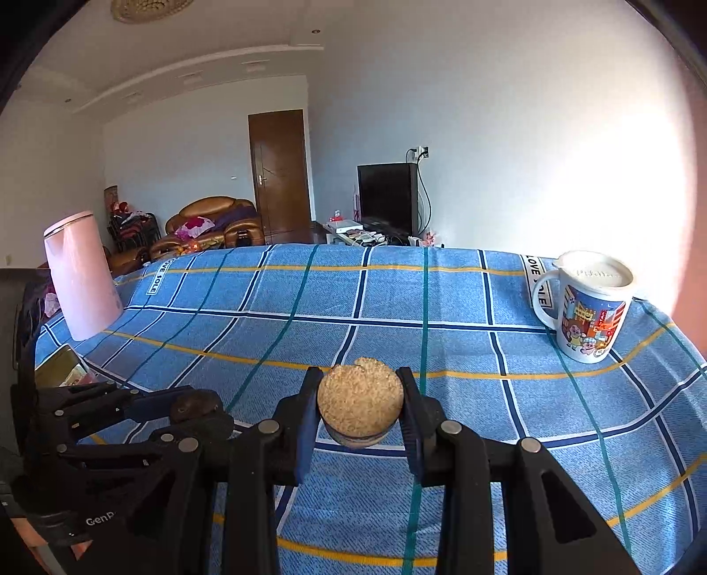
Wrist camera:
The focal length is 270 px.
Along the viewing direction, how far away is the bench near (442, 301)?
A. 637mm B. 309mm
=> B.
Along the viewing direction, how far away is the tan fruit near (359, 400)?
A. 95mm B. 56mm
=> A.
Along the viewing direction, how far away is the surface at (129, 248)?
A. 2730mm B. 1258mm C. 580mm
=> A.
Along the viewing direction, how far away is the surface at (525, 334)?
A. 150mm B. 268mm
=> B.
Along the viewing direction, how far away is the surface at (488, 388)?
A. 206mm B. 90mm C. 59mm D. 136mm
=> A.
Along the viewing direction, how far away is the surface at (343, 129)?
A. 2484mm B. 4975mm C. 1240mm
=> A.
